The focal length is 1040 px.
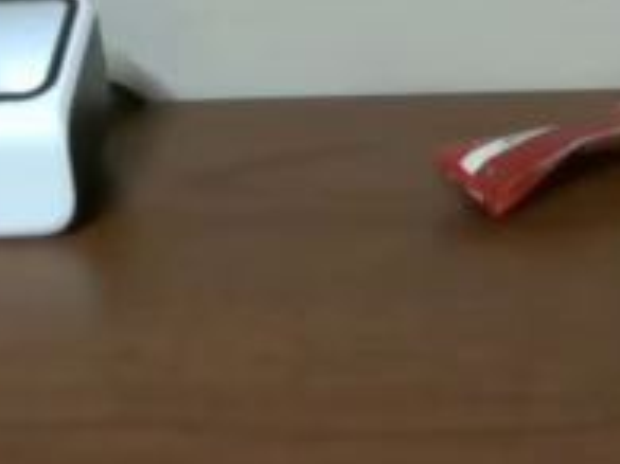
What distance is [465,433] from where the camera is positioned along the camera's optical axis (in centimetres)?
35.8

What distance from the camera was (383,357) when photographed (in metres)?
0.401

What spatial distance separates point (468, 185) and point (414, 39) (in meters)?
0.154

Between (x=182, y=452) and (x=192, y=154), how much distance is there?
0.243 m

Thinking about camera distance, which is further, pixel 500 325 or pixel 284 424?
pixel 500 325

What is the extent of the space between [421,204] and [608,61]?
0.568ft

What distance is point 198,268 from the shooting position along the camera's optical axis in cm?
46.8

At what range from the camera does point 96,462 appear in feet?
1.185

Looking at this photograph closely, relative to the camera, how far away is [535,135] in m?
0.490

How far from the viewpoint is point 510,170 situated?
476mm

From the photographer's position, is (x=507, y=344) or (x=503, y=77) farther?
(x=503, y=77)

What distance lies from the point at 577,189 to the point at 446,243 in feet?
0.263

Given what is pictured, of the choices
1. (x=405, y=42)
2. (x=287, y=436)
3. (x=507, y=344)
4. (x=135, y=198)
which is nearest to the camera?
(x=287, y=436)

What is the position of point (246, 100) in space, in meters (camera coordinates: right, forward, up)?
(-0.038, 0.631, 0.080)

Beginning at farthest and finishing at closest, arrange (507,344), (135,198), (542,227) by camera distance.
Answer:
(135,198), (542,227), (507,344)

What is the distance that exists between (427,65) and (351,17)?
5.3 cm

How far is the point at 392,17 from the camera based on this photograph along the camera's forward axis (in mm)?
596

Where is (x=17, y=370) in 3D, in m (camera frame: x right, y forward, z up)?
(-0.115, 0.412, -0.055)

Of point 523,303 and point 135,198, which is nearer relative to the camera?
point 523,303

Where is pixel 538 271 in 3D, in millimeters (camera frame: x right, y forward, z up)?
(99, 443, -17)

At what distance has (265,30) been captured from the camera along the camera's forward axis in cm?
61.0

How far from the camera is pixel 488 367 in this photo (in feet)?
1.277

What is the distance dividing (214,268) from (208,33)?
0.200 metres
